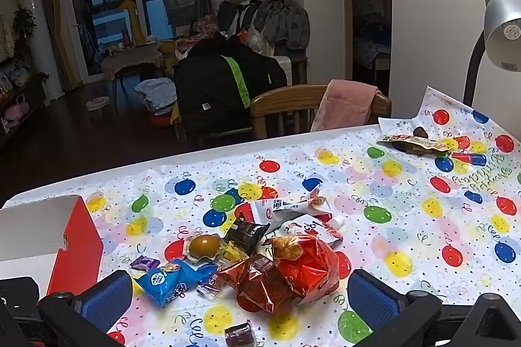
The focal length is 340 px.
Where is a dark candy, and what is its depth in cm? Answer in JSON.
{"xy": [240, 338], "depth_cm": 34.4}
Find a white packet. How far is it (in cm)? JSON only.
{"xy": [289, 208], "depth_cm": 50.7}
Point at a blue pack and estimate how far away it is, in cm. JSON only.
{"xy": [168, 280], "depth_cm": 41.6}
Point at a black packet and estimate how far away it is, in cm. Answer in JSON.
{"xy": [249, 233], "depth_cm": 48.1}
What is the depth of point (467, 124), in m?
0.629
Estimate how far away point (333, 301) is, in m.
0.400
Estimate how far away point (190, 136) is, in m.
2.255
